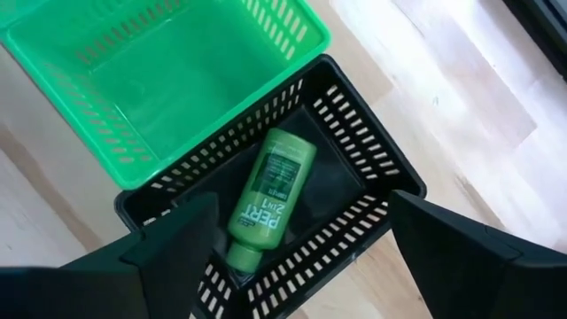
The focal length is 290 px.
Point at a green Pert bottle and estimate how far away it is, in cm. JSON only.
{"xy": [270, 190], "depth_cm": 19.6}
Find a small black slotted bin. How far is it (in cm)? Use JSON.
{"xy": [354, 133], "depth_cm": 20.3}
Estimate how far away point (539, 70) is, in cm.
26.5
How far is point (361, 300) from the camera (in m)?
0.227
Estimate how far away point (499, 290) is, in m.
0.061
